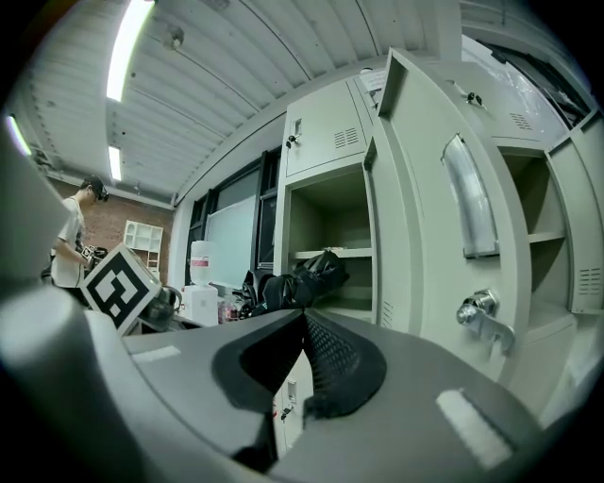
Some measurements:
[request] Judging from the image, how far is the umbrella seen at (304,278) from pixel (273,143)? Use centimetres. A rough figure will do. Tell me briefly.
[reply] Estimated: 189 centimetres.
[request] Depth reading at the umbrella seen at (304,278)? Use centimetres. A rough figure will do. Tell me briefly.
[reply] Estimated at 22 centimetres.
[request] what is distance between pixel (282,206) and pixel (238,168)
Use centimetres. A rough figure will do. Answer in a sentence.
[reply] I get 215 centimetres.
